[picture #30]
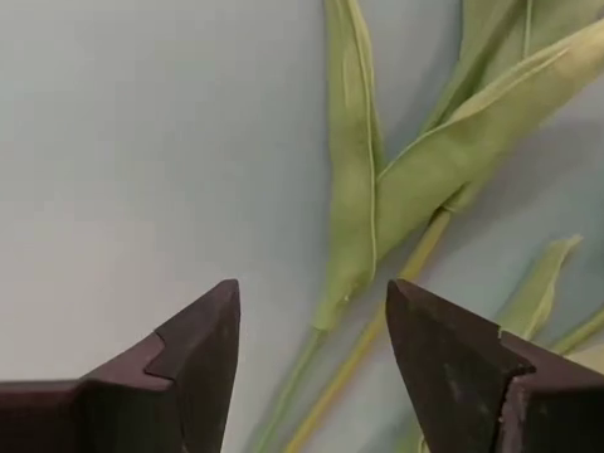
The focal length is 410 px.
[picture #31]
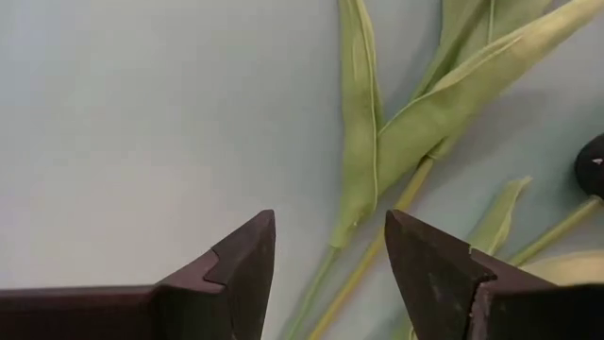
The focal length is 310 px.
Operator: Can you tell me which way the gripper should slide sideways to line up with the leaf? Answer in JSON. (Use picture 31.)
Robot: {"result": "right"}
